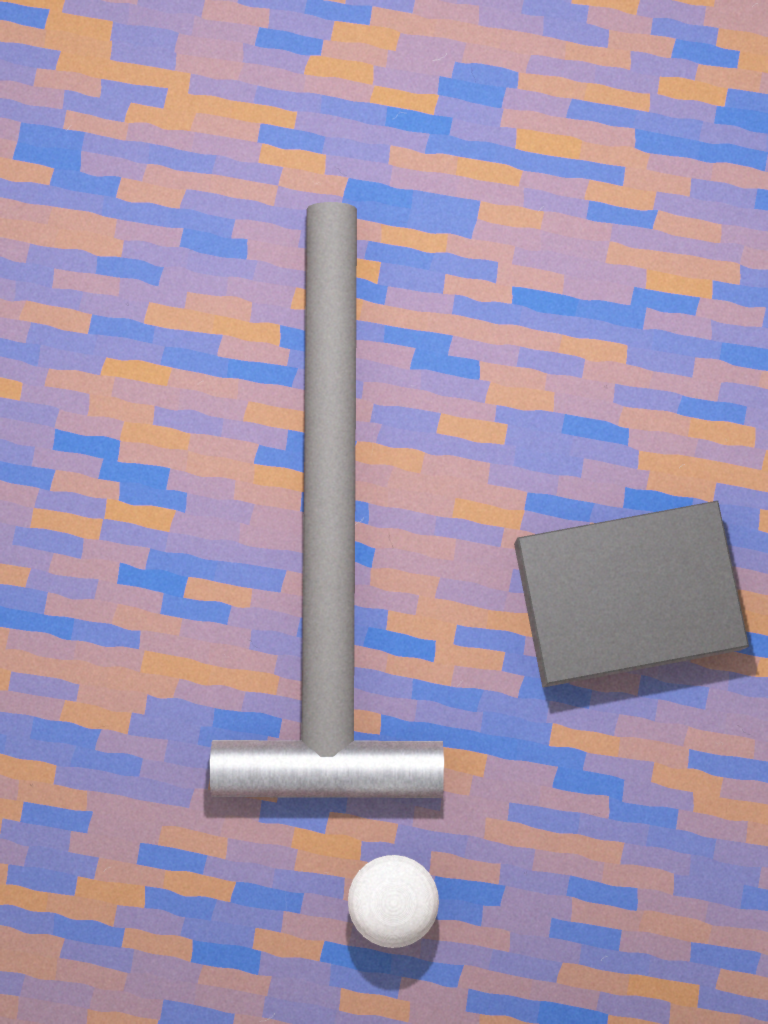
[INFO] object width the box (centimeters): 10.0
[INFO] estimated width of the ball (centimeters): 4.2
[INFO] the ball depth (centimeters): 96.8
